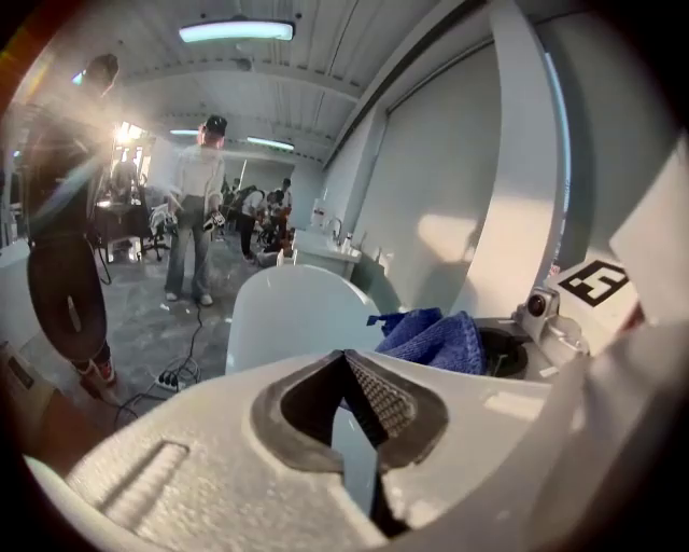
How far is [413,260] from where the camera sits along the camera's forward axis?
886 mm

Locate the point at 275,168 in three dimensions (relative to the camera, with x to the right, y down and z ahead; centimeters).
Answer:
(-162.9, -247.3, 322.5)

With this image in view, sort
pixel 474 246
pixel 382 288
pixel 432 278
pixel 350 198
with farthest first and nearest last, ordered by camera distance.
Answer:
1. pixel 350 198
2. pixel 382 288
3. pixel 432 278
4. pixel 474 246

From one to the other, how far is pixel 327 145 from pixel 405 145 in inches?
98.15

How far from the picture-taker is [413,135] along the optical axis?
101.3cm

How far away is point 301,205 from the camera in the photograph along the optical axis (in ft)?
11.826

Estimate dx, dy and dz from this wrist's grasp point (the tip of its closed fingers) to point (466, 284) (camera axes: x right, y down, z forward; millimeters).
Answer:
(374, -24, 332)

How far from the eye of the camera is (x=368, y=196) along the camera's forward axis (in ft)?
5.213

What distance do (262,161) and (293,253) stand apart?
3509 mm

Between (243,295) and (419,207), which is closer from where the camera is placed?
(243,295)

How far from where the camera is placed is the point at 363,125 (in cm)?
172.8

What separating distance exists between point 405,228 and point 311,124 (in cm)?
291.3

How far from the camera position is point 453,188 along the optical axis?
0.680m

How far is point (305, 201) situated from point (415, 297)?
358.7 centimetres

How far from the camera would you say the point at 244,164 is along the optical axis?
117.25 inches

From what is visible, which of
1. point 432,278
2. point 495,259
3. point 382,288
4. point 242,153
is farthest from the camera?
point 242,153

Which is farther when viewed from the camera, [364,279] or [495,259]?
[364,279]

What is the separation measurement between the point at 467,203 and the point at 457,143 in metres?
0.413

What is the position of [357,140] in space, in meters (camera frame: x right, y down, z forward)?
(0.169, -1.771, 1.786)

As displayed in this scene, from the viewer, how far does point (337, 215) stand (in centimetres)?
194.8

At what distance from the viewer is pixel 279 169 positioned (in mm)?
3262

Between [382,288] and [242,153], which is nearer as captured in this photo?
[382,288]

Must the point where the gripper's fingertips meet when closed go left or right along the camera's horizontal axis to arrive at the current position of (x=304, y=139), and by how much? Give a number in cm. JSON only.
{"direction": "left", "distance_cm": 84.3}

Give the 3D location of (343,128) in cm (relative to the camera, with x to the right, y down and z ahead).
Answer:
(-1.9, -242.0, 216.0)

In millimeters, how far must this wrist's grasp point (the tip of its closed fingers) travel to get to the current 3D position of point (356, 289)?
873

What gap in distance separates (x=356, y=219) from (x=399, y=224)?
814 mm
